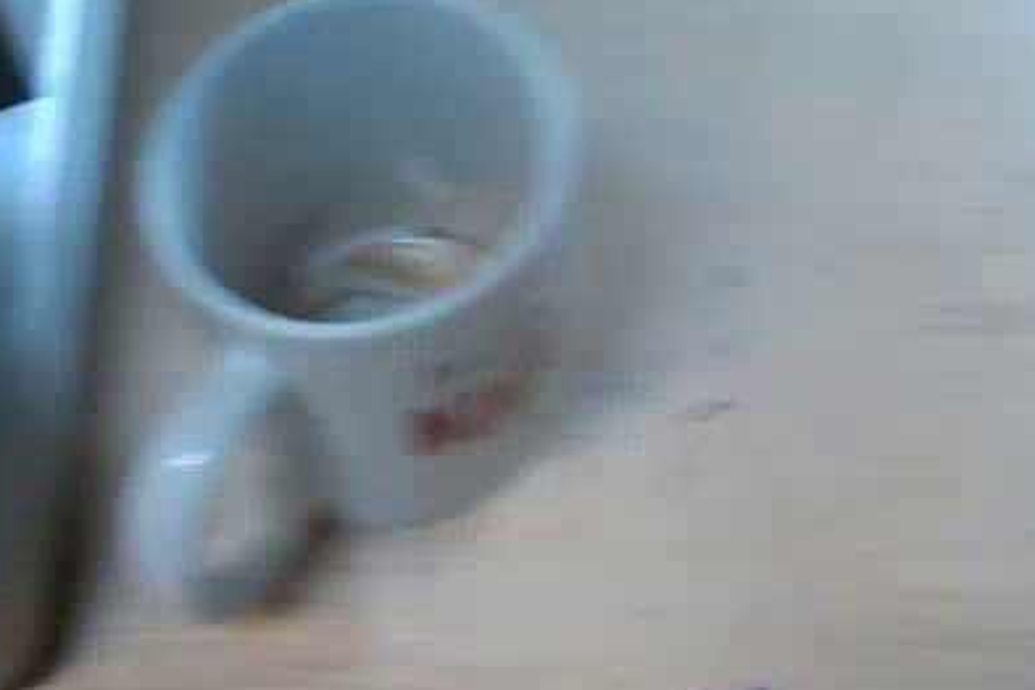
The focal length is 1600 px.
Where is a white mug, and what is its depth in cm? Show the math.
Pixel: (362, 106)
Endpoints: (184, 297), (550, 310)
Apparent size = sqrt((550 - 184)^2 + (310 - 297)^2) = 366 px
Real size ≈ 7.5 cm
Distance = focal length * real size / apparent size = 1600 * 7.5 / 366 = 32.8 cm
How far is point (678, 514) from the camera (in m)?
0.371
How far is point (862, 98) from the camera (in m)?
0.408
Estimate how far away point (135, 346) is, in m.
0.413
